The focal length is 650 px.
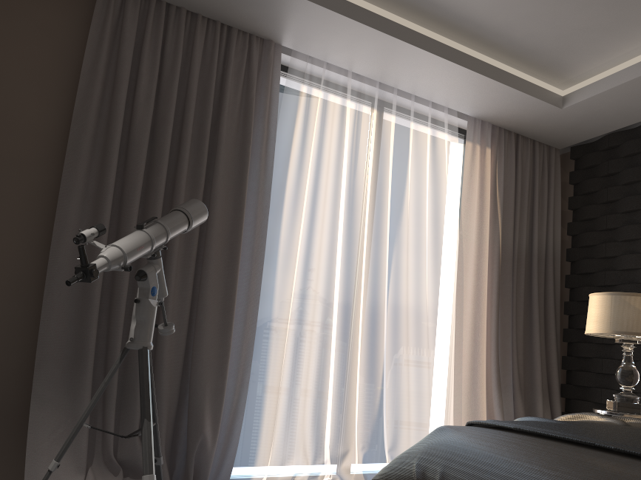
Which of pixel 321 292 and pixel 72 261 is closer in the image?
pixel 72 261

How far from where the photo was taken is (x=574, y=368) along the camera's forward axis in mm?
4509

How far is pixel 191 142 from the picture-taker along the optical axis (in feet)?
11.4

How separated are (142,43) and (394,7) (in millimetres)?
1352

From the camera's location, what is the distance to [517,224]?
15.2ft

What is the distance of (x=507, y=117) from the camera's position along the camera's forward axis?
4.45 m

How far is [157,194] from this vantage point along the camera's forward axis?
3.29m

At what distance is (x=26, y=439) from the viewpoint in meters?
3.07

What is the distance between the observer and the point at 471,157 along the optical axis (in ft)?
14.8

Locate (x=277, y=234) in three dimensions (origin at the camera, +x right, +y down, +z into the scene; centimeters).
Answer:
(-24, -3, 373)

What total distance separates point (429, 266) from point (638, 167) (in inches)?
61.5

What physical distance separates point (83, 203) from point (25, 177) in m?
0.28

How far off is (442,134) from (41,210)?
2525mm

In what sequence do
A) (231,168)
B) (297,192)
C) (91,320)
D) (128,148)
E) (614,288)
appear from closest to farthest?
(91,320) → (128,148) → (231,168) → (297,192) → (614,288)

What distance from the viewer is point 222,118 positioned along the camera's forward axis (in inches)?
139

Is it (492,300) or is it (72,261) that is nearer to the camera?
(72,261)

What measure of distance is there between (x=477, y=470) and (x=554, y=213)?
339 cm

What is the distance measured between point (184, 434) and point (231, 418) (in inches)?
9.2

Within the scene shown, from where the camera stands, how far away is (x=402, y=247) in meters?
4.13

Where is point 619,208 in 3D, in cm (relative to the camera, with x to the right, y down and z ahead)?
(206, -22, 432)

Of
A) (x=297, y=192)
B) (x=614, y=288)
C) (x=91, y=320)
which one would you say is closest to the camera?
(x=91, y=320)

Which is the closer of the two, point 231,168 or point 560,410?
point 231,168

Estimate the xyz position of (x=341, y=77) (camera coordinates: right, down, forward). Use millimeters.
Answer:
(137, -1013, 4045)
